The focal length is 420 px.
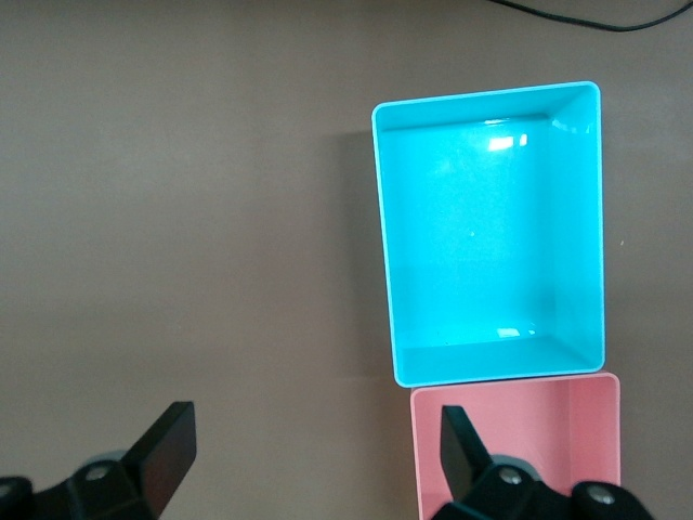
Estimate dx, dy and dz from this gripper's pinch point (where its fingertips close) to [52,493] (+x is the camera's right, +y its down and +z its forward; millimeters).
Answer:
(-65, -1, -58)

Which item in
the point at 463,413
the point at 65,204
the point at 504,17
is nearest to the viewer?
the point at 463,413

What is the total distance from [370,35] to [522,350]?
0.443 m

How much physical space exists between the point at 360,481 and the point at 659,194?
0.567 m

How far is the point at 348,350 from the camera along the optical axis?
58.3cm

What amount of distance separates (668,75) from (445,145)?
28.5 centimetres

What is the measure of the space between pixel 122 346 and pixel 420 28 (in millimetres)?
586

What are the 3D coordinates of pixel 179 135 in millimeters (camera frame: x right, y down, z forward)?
(-224, -165, 548)

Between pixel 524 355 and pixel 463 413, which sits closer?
pixel 463 413

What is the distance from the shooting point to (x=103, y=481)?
0.337 ft

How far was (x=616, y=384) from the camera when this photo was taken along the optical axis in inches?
18.48

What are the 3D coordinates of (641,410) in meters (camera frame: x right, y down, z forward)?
(0.407, 0.206, 0.577)

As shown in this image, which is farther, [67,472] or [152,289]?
[67,472]

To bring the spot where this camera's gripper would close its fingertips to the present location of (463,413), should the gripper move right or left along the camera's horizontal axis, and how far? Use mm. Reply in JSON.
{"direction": "right", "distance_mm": 49}

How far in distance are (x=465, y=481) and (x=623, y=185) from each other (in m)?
0.550

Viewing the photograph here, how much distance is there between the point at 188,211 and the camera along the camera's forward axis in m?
0.562

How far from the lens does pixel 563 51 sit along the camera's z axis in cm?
51.5

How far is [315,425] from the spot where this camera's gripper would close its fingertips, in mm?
473

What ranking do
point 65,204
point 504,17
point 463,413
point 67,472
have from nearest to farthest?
point 463,413 → point 504,17 → point 65,204 → point 67,472

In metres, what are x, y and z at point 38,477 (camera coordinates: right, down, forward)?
(-0.467, 0.324, 0.624)

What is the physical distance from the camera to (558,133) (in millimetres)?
511

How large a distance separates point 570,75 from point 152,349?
26.20 inches

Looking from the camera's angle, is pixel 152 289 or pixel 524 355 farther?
pixel 152 289

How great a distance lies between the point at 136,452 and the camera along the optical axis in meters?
0.116

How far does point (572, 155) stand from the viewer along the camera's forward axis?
19.09 inches

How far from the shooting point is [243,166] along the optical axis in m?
0.551

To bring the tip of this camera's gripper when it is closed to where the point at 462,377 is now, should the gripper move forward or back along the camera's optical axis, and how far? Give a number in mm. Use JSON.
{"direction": "forward", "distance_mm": 318}
